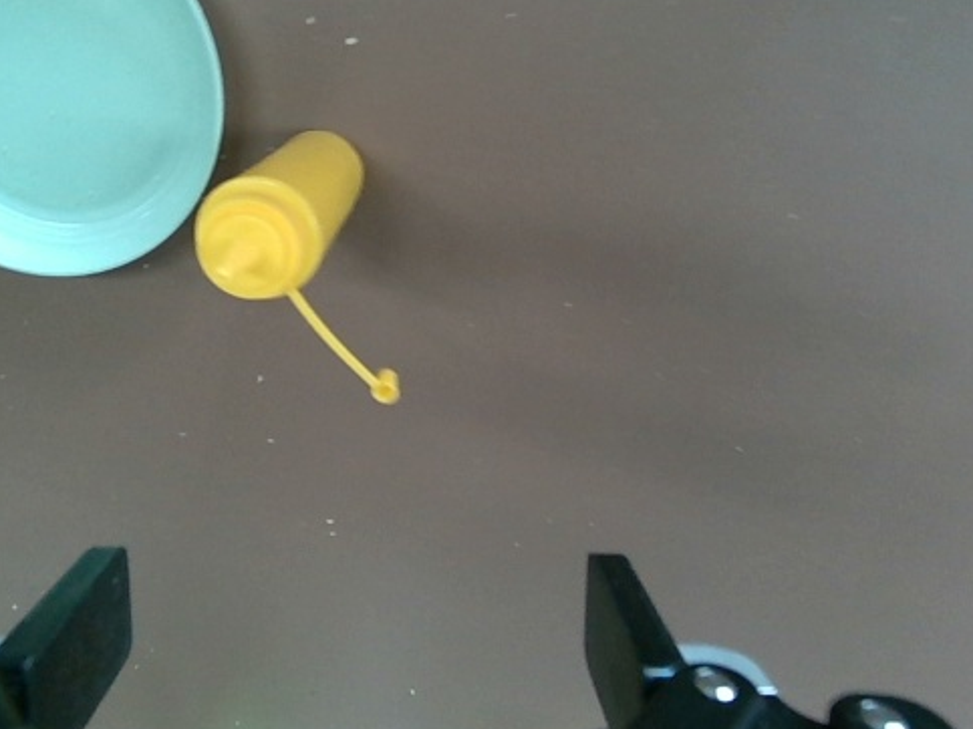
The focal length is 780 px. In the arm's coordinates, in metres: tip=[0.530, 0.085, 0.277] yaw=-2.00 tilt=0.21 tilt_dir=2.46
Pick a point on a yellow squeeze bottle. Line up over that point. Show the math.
Yellow squeeze bottle: at (270, 222)
Going straight down, the gripper lands at: (418, 233)
Gap right in the picture ≈ -0.046 m
Gap up in the picture ≈ 0.043 m
Picture right, in the arm's axes = (cos(yaw), sin(yaw)) = (cos(-2.00), sin(-2.00)) = (-0.416, -0.909)
Picture up, in the arm's axes = (-sin(yaw), cos(yaw)) = (0.909, -0.416)
Move = gap right × picture right + gap up × picture up = -0.046 × (-0.416, -0.909) + 0.043 × (0.909, -0.416) = (0.058, 0.024) m
Goal = tip + move = (0.530, 0.085) + (0.058, 0.024) = (0.588, 0.109) m
Distance to move = √(0.058² + 0.024²) = 0.063 m
Lined up before the move (within 0.02 m)? 0.063 ≥ 0.02, so no
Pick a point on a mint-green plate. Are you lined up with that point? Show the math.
Mint-green plate: at (29, 61)
Going straight down, the gripper lands at: (418, 233)
Gap right in the picture ≈ -0.203 m
Gap up in the picture ≈ 0.094 m
Picture right, in the arm's axes = (cos(yaw), sin(yaw)) = (cos(-2.00), sin(-2.00)) = (-0.416, -0.909)
Picture up, in the arm's axes = (-sin(yaw), cos(yaw)) = (0.909, -0.416)
Move = gap right × picture right + gap up × picture up = -0.203 × (-0.416, -0.909) + 0.094 × (0.909, -0.416) = (0.170, 0.145) m
Goal = tip + move = (0.530, 0.085) + (0.170, 0.145) = (0.700, 0.230) m
Distance to move = √(0.170² + 0.145²) = 0.223 m
Lined up (within 0.02 m)? 0.223 ≥ 0.02, so no
